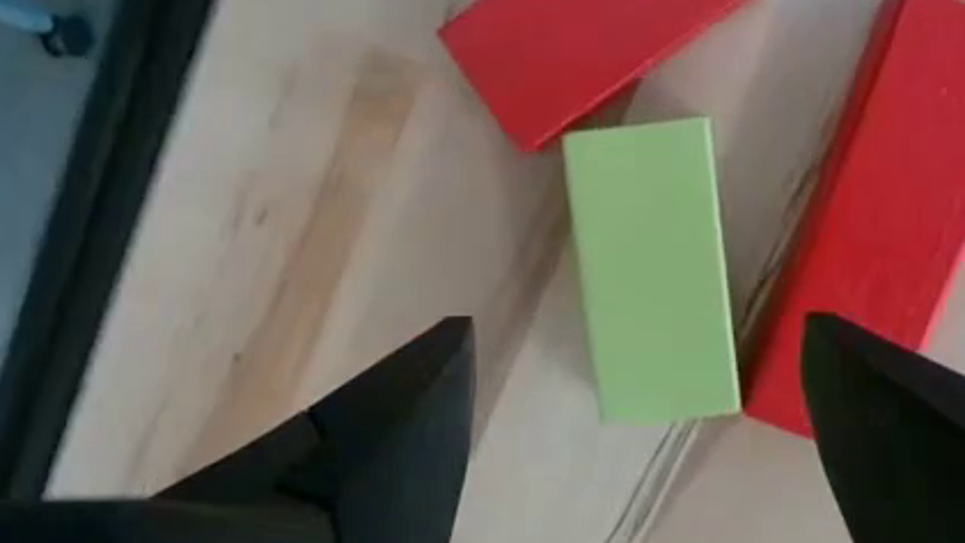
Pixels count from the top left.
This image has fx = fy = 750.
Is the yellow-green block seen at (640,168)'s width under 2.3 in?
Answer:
Yes.
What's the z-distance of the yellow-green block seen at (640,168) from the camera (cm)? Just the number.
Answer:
14.8
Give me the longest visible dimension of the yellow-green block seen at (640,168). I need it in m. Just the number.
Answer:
0.060
